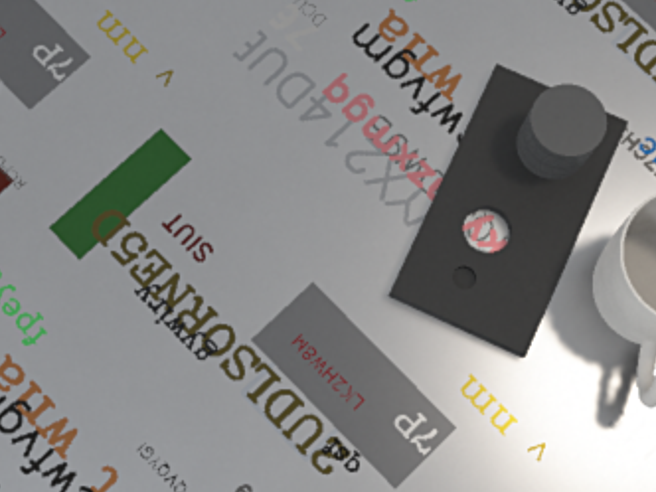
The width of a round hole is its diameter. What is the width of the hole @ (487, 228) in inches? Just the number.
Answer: 1.1
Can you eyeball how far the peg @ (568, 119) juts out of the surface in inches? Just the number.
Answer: 1.7
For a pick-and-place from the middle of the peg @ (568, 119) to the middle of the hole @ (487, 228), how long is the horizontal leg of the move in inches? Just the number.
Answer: 2.6
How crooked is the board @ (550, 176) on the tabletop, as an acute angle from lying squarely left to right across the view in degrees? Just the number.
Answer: 65
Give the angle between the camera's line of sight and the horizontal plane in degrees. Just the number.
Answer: 75
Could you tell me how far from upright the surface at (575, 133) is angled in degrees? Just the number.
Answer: 90
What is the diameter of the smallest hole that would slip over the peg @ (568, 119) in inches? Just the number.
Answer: 1.7
